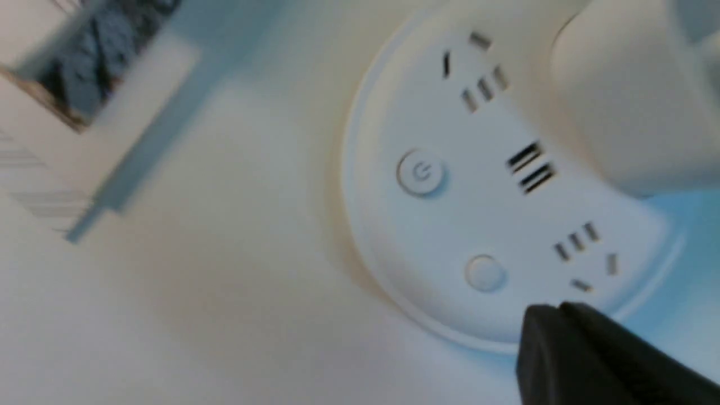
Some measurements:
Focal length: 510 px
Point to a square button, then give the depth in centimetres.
I can't spot any square button.
Where in the image do you see a power button, and how far from the camera (in centimetres)?
421,171, 17.1 cm
Width across the plain button, please. (in centimetres)
~1.5 cm
